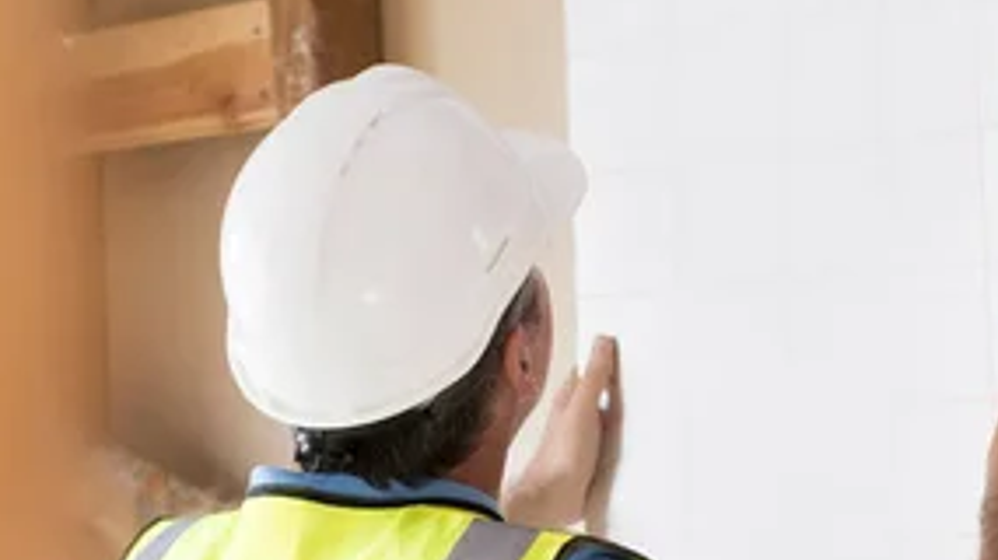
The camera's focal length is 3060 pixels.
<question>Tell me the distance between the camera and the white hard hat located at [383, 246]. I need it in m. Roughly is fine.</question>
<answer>Maybe 2.1 metres.</answer>
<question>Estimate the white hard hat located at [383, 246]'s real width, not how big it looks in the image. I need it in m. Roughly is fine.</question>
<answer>Close to 0.2 metres.</answer>
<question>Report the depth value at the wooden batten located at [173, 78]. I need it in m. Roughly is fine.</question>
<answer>The depth is 3.0 metres.</answer>
